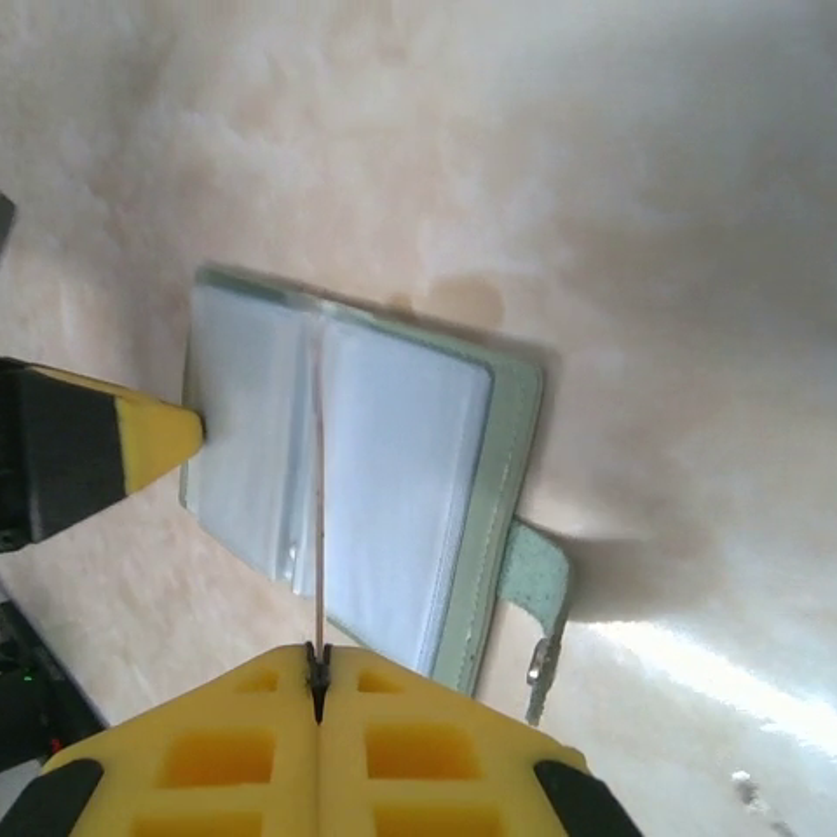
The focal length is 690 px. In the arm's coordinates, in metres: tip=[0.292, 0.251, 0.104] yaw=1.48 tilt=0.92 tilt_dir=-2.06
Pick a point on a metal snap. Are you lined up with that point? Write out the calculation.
Metal snap: pixel (539, 665)
Going straight down, the gripper lands at: (642, 548)
Offset right in the picture: about -0.024 m
Offset up in the picture: about -0.037 m
Picture right, in the arm's axes = (cos(yaw), sin(yaw)) = (cos(1.48), sin(1.48)) = (0.091, 0.996)
Picture up, in the arm's axes = (-sin(yaw), cos(yaw)) = (-0.996, 0.091)
Move = offset right * picture right + offset up * picture up = -0.024 * (0.091, 0.996) + (-0.037) * (-0.996, 0.091) = (0.035, -0.027) m
Goal = tip + move = (0.292, 0.251) + (0.035, -0.027) = (0.327, 0.224) m
Length of the move = sqrt(0.035^2 + (-0.027)^2) = 0.044 m
Lined up (within 0.02 m)? 0.044 >= 0.02, so no
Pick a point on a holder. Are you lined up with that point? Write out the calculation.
Holder: pixel (405, 454)
Going straight down, the gripper lands at: (642, 548)
Offset right in the picture: about -0.064 m
Offset up in the picture: about 0.013 m
Picture right, in the arm's axes = (cos(yaw), sin(yaw)) = (cos(1.48), sin(1.48)) = (0.091, 0.996)
Picture up, in the arm's axes = (-sin(yaw), cos(yaw)) = (-0.996, 0.091)
Move = offset right * picture right + offset up * picture up = -0.064 * (0.091, 0.996) + 0.013 * (-0.996, 0.091) = (-0.019, -0.063) m
Goal = tip + move = (0.292, 0.251) + (-0.019, -0.063) = (0.273, 0.188) m
Length of the move = sqrt((-0.019)^2 + (-0.063)^2) = 0.066 m
Lined up (within 0.02 m)? 0.066 >= 0.02, so no
